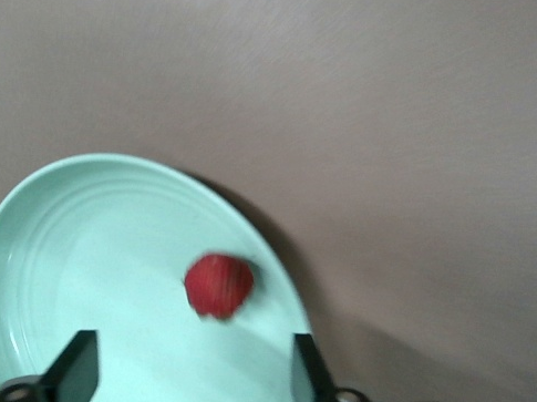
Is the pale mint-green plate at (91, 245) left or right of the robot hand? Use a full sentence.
To reach the pale mint-green plate at (91, 245), the hand has to go left.
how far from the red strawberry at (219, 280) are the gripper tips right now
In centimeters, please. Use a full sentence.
Right now, the red strawberry at (219, 280) is 4cm from the gripper tips.
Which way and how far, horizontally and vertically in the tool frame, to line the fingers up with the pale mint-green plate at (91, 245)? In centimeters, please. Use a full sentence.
The alignment correction needed for the pale mint-green plate at (91, 245) in the end effector's frame is 6cm left and 3cm up.
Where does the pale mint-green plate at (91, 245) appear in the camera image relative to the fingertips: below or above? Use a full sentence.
The pale mint-green plate at (91, 245) appears above the fingertips in the camera image.
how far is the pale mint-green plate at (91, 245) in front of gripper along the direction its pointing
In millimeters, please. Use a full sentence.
The pale mint-green plate at (91, 245) lies ahead of the gripper tips, along the gripper axis, by 76mm.
